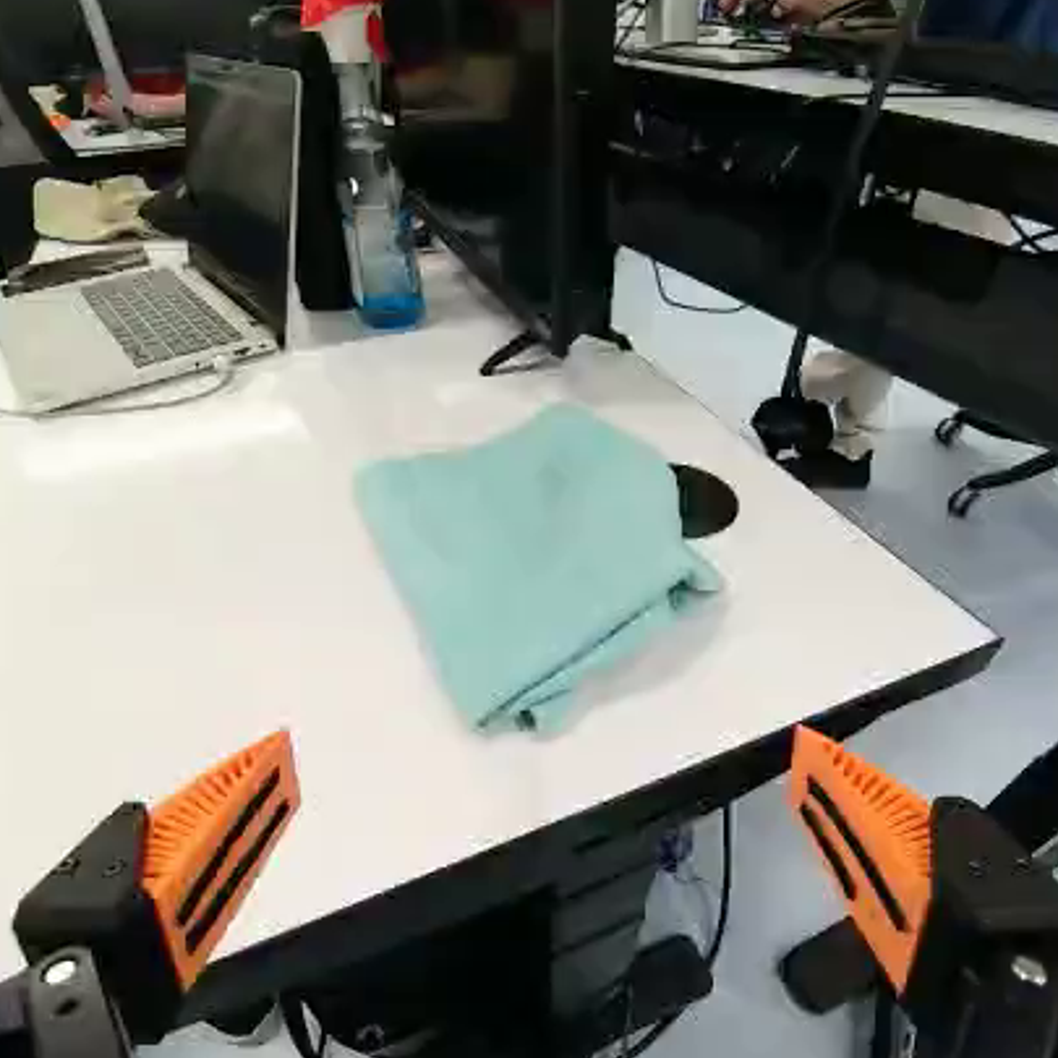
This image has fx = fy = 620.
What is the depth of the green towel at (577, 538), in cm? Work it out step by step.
Actual size ≈ 17.4 cm
Endpoints: (417, 617), (675, 491)
Apparent size = √((675 - 417)² + (617 - 491)²) = 287 px
Depth = focal length · actual size / apparent size = 620 · 17.4 / 287 = 37.6 cm
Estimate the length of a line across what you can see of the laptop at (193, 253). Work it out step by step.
Actual size ≈ 31.0 cm
Endpoints: (80, 402), (298, 118)
Apparent size = √((298 - 80)² + (402 - 118)²) = 358 px
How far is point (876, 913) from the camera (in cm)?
13.4
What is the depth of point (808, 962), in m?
0.88
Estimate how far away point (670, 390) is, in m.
0.56
